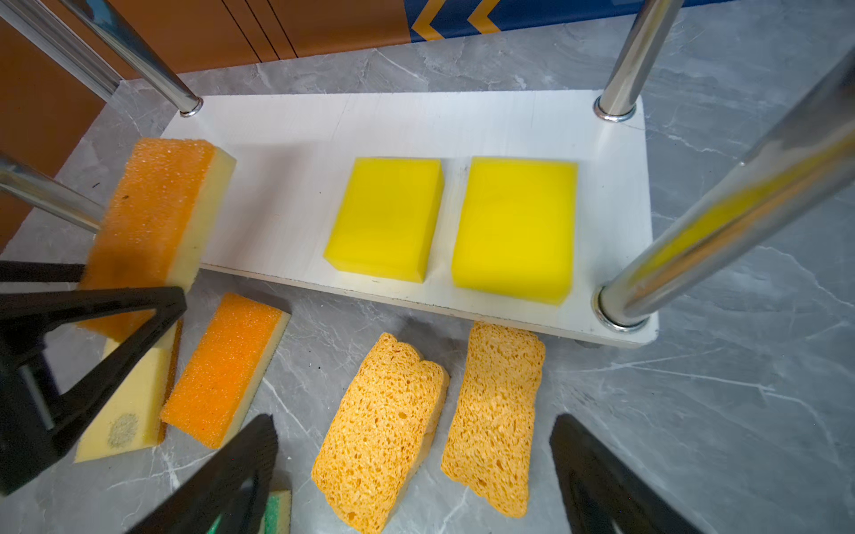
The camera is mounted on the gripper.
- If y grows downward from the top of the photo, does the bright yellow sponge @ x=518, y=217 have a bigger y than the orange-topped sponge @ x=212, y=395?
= no
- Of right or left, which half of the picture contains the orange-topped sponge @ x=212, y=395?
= left
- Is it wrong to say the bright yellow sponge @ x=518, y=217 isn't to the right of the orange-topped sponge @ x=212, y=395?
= yes
